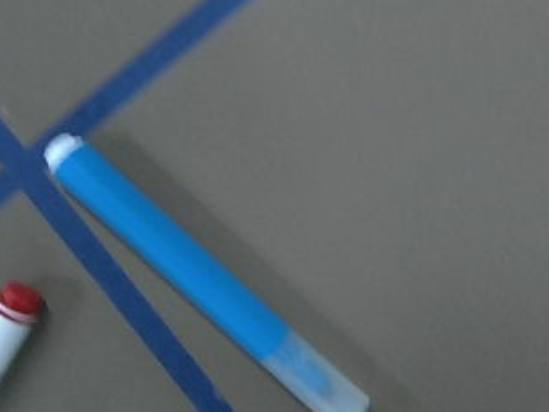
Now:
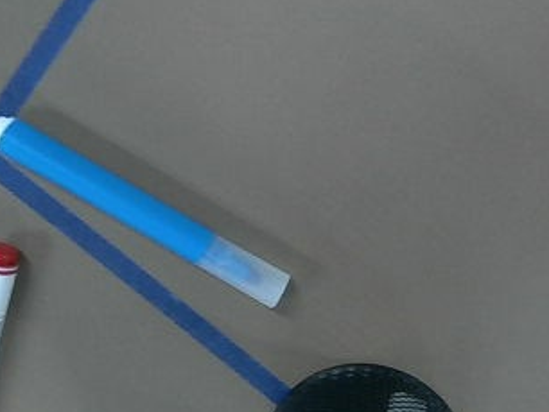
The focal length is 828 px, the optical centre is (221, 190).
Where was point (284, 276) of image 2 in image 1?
[363, 399]
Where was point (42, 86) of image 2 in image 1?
[125, 112]
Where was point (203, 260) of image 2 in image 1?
[270, 358]
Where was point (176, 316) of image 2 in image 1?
out of view
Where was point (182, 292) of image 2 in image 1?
[227, 392]
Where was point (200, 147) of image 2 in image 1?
[293, 224]
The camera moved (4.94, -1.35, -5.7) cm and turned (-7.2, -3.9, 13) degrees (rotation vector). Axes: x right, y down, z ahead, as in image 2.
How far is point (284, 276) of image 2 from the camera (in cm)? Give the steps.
Same point in image 1: (363, 399)
Lens distortion: small
With the camera's turn undone = (363, 399) rotated by (7.2, 3.9, -13) degrees = (450, 251)
Disparity in x = 450 - 284 = 166 px
Pixels from centre = 450 - 221 = 229 px
Depth = (focal length · move right - pixels from centre · move ahead) / disparity = (828 · 4.94 - 229 · (-5.7)) / 166 = (4090.32 - (-1305.3)) / 166 = 5395.62 / 166 = 32.5 cm
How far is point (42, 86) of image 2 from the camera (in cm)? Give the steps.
Same point in image 1: (125, 112)
Lens distortion: small
With the camera's turn undone = (125, 112) rotated by (7.2, 3.9, -13) degrees = (153, 25)
Disparity in x = 153 - 42 = 111 px
Pixels from centre = 153 - 221 = -68 px
Depth = (focal length · move right - pixels from centre · move ahead) / disparity = (828 · 4.94 - (-68) · (-5.7)) / 111 = (4090.32 - 387.6) / 111 = 3702.72 / 111 = 33.4 cm
